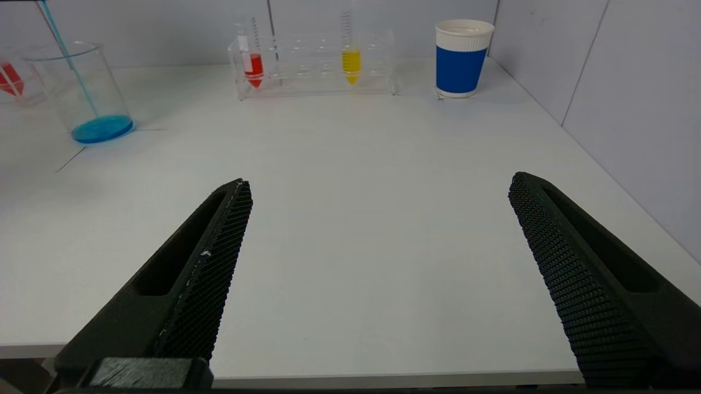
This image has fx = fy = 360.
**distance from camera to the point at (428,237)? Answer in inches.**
11.9

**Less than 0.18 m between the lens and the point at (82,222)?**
nope

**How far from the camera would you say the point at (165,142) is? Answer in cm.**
44.2

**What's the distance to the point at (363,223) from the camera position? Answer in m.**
0.317

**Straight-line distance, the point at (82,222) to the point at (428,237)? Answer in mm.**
317

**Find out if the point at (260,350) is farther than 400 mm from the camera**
nope

